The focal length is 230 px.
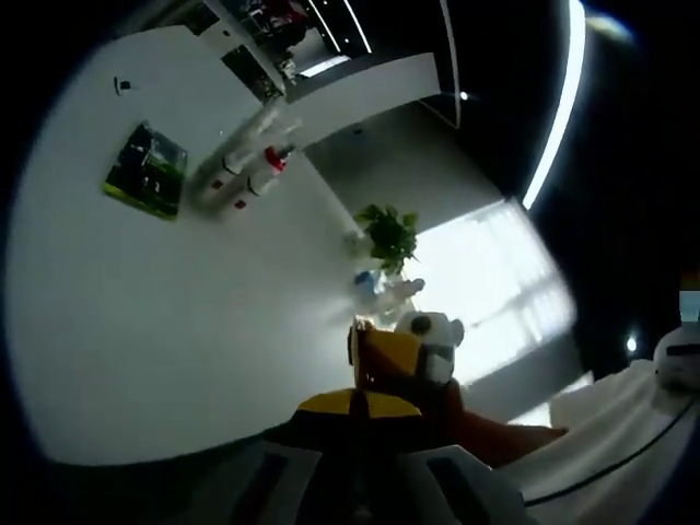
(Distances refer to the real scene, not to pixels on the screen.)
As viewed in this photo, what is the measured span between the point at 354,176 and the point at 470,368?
9.029ft

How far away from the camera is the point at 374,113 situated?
2294 millimetres

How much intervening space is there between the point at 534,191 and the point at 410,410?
256.5 centimetres

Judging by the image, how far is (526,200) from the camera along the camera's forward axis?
190.3cm

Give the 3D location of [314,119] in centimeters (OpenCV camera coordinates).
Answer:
(-54.8, -196.7, 218.9)

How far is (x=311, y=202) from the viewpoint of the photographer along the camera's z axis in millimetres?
840

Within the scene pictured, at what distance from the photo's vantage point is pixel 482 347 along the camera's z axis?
2151mm

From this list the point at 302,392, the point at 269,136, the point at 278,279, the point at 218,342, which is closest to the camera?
the point at 218,342

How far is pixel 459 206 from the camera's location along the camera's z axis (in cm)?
247.8

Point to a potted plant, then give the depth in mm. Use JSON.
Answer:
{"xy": [387, 233], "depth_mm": 1119}

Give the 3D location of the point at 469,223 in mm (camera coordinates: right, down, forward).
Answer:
(1267, -720, 2412)

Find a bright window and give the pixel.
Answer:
(491,288)

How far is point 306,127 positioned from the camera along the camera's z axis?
88.92 inches

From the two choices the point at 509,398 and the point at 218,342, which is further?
the point at 509,398

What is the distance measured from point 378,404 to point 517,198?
3.180 m

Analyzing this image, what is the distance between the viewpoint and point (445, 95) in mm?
2261

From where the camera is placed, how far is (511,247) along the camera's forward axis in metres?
2.238

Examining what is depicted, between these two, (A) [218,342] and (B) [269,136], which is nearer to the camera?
(A) [218,342]

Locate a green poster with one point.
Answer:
[148,170]

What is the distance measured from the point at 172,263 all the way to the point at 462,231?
2.683m
